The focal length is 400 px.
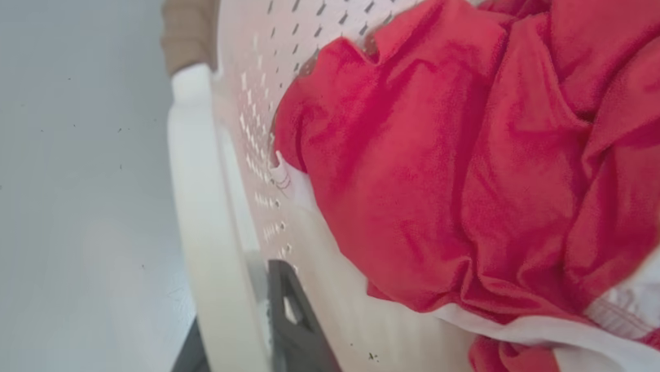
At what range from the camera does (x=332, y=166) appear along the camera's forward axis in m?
0.209

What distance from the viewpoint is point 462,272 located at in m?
0.207

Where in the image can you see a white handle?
[202,218]

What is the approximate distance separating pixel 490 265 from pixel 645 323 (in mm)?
66

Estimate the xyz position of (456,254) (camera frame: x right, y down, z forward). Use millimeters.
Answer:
(62, 35, 210)

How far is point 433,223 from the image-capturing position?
0.211 meters

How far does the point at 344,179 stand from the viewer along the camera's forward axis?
208 mm

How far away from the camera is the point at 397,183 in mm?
209

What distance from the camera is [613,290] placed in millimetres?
190

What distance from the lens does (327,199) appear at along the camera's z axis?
210 millimetres

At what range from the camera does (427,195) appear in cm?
21.2

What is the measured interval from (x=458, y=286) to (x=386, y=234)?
0.043 m

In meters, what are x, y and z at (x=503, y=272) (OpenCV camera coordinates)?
(0.085, 0.043, 0.209)

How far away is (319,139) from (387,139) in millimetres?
32
